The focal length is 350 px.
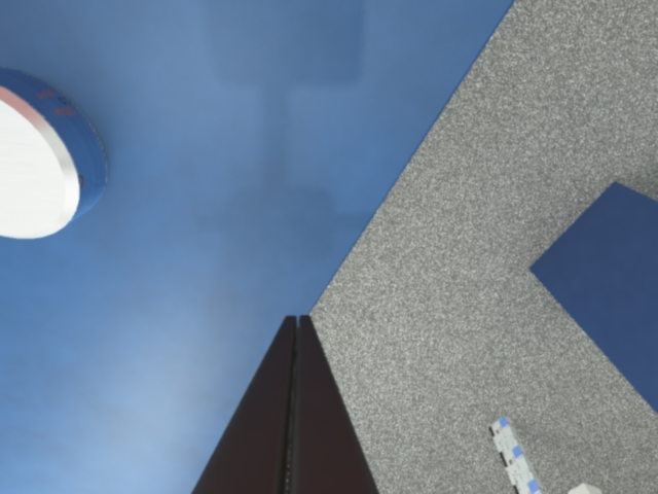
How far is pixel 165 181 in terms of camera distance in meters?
0.213

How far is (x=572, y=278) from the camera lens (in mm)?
1049

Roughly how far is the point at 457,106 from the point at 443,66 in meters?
0.877

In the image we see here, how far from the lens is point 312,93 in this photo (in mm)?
188

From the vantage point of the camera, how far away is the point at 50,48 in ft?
0.584

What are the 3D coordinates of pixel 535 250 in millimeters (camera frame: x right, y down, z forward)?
(698, 12, 1185)

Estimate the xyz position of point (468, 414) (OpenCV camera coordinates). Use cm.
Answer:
(64.8, 77.7, 162.8)

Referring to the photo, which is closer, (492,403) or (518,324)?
(518,324)

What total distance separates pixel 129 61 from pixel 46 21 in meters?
0.040

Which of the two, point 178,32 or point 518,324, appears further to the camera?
point 518,324

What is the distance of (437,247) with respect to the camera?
1.180 metres

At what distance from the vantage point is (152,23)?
17.2 cm

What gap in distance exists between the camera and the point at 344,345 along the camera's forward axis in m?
1.408

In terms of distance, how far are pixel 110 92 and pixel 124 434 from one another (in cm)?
31.9

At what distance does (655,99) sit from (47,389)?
1401mm

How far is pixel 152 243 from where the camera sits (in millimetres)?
235

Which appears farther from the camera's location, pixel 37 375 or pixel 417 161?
pixel 417 161

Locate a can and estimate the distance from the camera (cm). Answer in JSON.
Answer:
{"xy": [44, 159], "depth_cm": 17.1}
